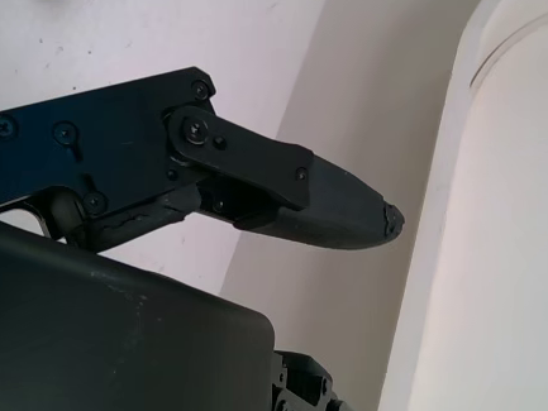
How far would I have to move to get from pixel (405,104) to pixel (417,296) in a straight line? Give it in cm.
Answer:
52.7 cm
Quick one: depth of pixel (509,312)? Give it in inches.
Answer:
34.2 in
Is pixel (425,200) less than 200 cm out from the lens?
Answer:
yes
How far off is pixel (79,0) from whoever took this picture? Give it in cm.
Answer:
31.3 cm
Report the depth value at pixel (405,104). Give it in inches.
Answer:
44.1 in
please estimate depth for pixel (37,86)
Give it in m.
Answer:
0.297 m
